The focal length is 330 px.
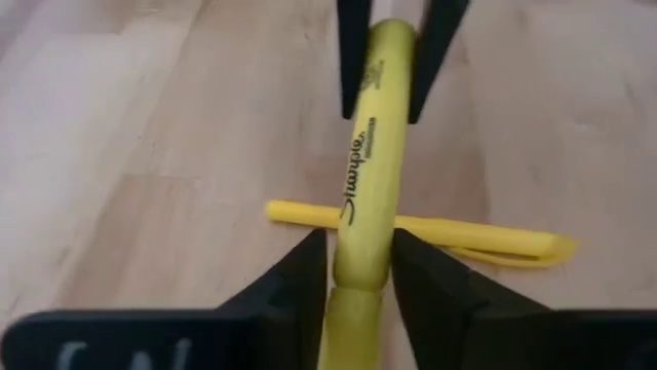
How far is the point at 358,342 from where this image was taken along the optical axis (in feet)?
0.295

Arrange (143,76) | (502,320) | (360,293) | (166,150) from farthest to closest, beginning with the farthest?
(143,76) > (166,150) > (360,293) > (502,320)

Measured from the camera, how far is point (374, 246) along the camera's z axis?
9.6cm

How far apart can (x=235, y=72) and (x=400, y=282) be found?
0.557 feet

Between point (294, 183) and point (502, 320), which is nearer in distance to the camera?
point (502, 320)

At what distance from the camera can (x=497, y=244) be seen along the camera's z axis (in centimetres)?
14.6

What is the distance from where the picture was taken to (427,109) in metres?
0.193

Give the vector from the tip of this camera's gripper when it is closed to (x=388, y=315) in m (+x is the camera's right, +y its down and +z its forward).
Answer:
(0.014, 0.034, 0.029)

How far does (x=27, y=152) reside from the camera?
0.177 metres

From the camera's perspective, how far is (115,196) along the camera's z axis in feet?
0.540

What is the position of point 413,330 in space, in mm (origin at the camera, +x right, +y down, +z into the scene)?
(21, 37, 86)

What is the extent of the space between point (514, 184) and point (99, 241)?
0.205 m

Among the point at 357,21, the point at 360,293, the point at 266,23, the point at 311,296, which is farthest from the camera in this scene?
the point at 266,23

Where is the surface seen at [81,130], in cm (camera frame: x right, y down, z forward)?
(-14.0, -3.3, 18.5)

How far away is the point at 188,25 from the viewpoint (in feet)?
0.749

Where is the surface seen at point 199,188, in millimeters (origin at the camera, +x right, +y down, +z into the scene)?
(-66, 0, 167)

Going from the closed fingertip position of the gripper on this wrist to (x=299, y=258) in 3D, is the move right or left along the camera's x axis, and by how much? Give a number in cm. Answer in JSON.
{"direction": "left", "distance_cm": 1.8}

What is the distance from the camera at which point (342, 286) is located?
9.4 cm

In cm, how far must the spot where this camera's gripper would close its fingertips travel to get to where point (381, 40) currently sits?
7.3

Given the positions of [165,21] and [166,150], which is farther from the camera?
[165,21]

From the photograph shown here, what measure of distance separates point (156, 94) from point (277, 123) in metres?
0.078

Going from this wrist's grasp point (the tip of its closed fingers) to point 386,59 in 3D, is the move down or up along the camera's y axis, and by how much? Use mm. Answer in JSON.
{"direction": "up", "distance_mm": 64}

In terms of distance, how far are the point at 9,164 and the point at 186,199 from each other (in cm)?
10.0

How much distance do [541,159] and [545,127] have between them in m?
0.024

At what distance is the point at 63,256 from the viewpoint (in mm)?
150

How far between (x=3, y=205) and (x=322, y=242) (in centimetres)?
17.3

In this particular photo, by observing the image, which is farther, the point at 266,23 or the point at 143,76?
the point at 266,23
